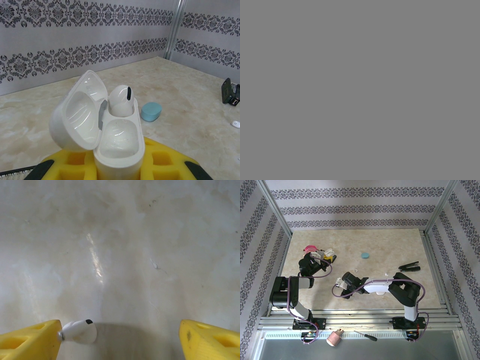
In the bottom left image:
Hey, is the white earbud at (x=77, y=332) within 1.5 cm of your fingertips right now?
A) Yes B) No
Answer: B
